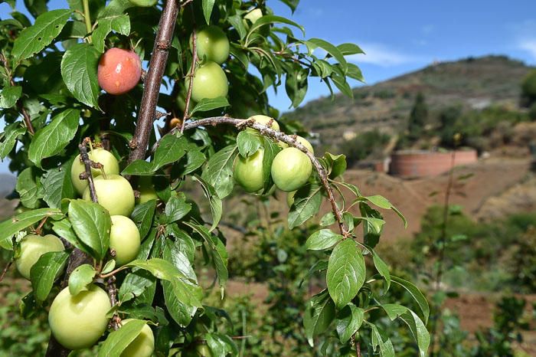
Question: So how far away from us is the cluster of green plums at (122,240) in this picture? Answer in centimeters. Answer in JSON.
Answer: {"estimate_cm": 56}

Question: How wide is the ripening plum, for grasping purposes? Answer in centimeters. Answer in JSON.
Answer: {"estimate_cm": 4}

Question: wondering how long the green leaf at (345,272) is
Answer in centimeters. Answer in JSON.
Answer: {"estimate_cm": 6}

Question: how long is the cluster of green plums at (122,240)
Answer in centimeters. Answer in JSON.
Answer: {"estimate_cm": 17}

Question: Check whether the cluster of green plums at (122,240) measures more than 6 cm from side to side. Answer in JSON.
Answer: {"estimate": true}

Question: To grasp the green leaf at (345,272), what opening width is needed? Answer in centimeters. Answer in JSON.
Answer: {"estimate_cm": 3}

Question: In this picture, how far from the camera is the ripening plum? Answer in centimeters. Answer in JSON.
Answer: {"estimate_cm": 63}

